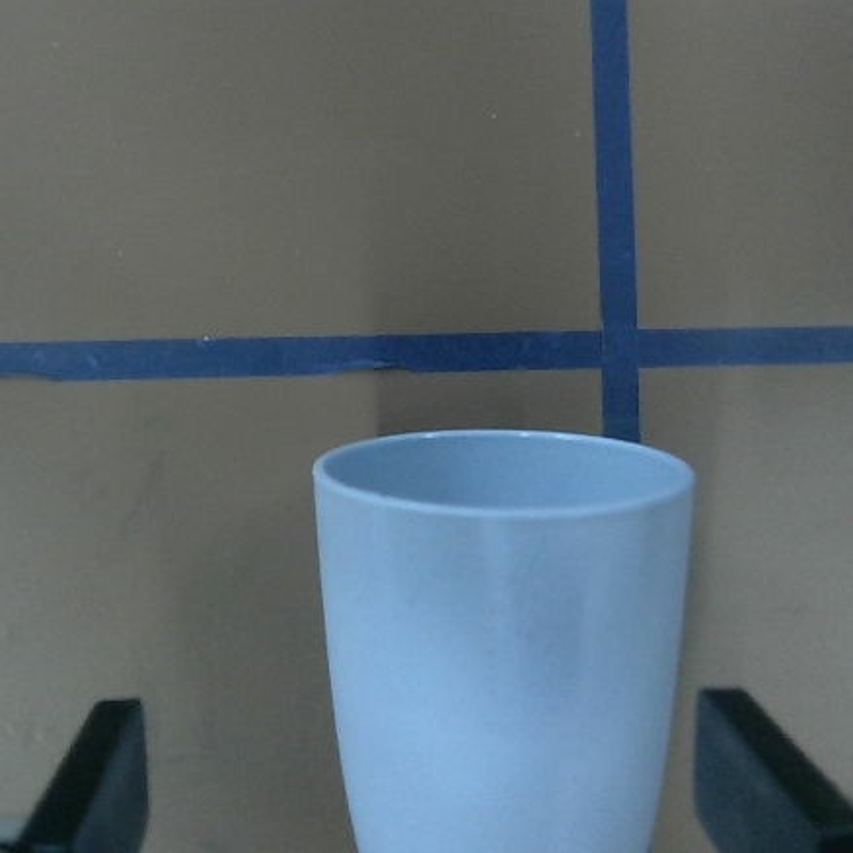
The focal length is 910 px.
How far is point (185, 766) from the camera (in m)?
0.228
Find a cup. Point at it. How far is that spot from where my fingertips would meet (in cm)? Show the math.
Where the fingertips would meet: pixel (413, 711), depth: about 16.0 cm
Cup: pixel (505, 569), depth: about 15.8 cm
Forward = object depth - fingertip depth = 15.8 - 16.0 = -0.2 cm
Right of the fingertips: about 1.6 cm
Down from the fingertips: about -2.5 cm
Distance = sqrt(forward^2 + right^2 + down^2) = sqrt((-0.2)^2 + 1.6^2 + (-2.5)^2) = 3.0 cm
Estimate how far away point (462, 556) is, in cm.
16.0
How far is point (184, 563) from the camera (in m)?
0.228
